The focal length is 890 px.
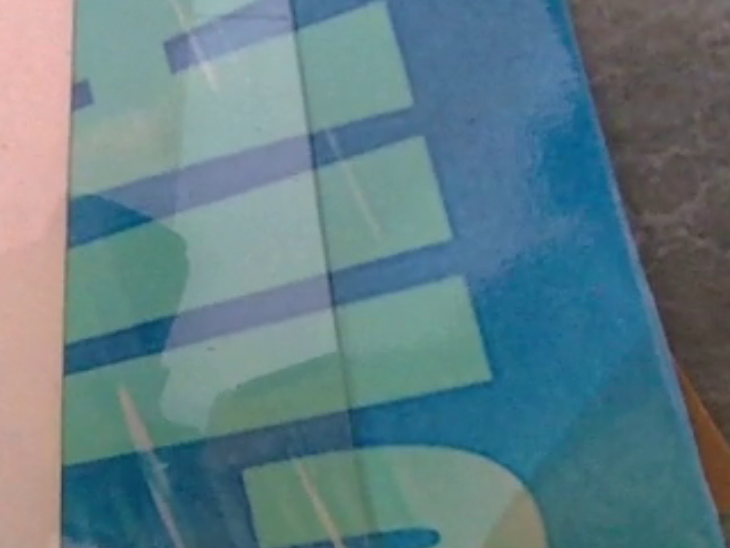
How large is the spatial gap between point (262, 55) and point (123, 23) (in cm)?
1.7

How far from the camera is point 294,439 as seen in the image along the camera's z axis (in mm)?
95

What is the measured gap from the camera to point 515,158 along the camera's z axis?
0.085 metres

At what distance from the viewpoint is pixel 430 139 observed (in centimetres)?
8.7

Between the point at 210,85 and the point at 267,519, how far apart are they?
4.7 centimetres

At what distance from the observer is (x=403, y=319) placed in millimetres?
90

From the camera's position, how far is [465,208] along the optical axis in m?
0.087

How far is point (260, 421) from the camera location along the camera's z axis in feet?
0.314

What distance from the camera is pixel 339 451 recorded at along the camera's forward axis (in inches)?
3.69

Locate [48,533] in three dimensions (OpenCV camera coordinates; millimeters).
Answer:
(-39, 32, 106)

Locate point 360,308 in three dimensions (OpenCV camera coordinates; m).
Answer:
(-0.001, 0.003, 0.092)

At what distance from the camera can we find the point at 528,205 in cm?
8.6

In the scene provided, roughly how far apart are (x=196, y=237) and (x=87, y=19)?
0.027 metres

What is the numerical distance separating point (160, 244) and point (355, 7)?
0.107 feet

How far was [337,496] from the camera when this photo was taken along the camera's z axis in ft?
0.311

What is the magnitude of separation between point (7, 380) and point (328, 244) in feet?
0.146

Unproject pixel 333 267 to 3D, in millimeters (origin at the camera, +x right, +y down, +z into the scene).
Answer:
(-3, -1, 92)
